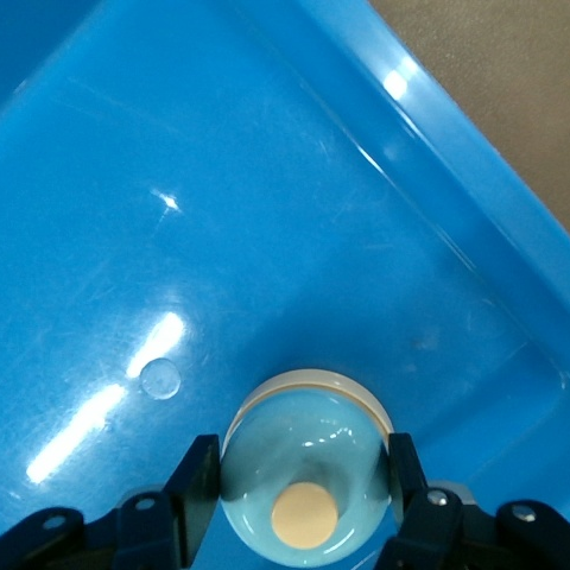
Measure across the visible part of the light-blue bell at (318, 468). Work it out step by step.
True span ≈ 5.1 cm
Opposite edges: (221, 468), (387, 468)
Span in pixels = 387 - 221 = 166 px
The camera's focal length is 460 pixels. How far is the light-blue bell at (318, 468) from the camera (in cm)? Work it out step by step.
Distance from the camera = focal length * true span / span in pixels = 460 * 5.1 / 166 = 14.1 cm
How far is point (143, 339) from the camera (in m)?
0.172
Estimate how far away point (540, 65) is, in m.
0.159
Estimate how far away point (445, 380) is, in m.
0.171
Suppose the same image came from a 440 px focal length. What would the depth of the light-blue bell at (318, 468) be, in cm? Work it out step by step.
Distance from the camera = focal length * true span / span in pixels = 440 * 5.1 / 166 = 13.5 cm
